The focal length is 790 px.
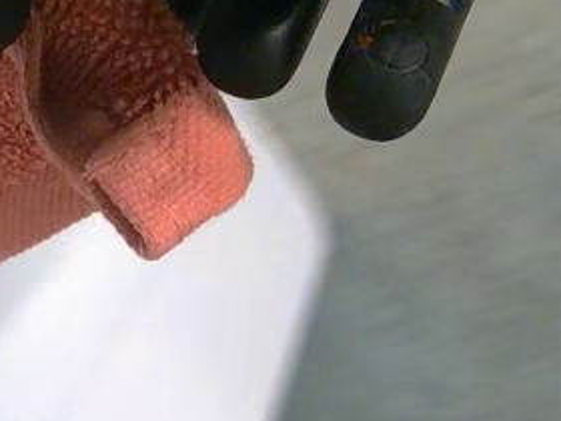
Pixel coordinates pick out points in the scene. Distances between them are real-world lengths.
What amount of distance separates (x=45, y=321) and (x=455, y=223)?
0.403m

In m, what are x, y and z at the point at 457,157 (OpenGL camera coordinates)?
(0.147, 0.047, -0.703)

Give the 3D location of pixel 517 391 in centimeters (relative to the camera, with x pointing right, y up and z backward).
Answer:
(22.0, -16.9, -82.6)

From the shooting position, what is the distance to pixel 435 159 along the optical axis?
0.710 meters

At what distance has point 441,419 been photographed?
0.861 m

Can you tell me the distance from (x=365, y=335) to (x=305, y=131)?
0.224 metres

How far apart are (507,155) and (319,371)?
31.7 centimetres

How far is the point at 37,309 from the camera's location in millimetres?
459

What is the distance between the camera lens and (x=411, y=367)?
835mm

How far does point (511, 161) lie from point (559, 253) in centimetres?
9.6

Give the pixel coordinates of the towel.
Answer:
(125, 113)

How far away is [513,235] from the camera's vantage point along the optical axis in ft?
2.393

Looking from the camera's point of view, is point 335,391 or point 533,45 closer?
point 533,45

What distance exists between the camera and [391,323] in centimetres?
81.7

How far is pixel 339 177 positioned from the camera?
748 millimetres

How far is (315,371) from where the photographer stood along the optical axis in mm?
877

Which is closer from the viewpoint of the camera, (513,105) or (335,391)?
(513,105)
